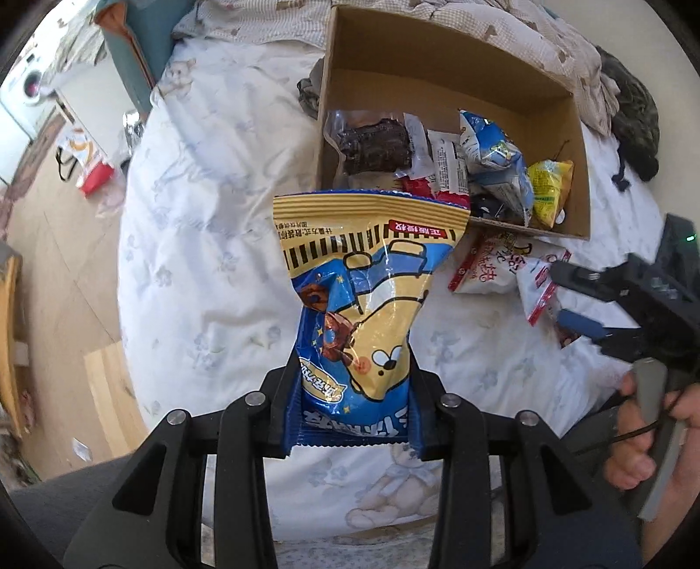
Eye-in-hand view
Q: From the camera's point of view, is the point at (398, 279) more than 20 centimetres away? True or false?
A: False.
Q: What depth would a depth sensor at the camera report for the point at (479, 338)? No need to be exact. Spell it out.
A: Twenty-four centimetres.
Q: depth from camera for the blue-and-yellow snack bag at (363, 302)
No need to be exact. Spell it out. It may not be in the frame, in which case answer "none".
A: Nine centimetres.
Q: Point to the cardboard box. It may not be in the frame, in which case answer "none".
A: (438, 57)
